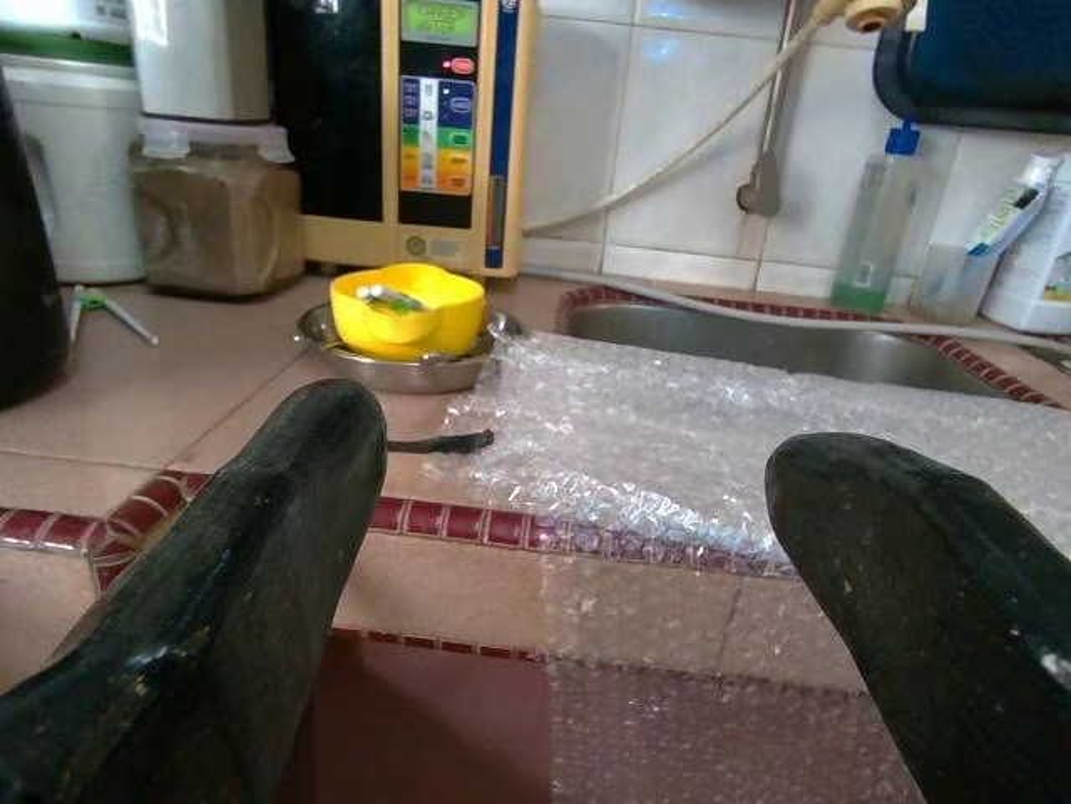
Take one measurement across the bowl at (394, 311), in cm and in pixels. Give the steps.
Physical size ~ 10.1 cm
Endpoints: (332, 311), (482, 311)
Apparent size = 482 - 332 = 150 px
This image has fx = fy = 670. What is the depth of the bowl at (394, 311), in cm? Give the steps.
Depth = focal length * physical size / apparent size = 670 * 10.1 / 150 = 45.1 cm
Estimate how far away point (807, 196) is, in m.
0.790
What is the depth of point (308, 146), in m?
0.635
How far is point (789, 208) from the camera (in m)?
0.797
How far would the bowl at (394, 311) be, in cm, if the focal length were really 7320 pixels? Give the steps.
Depth = focal length * physical size / apparent size = 7320 * 10.1 / 150 = 492.9 cm
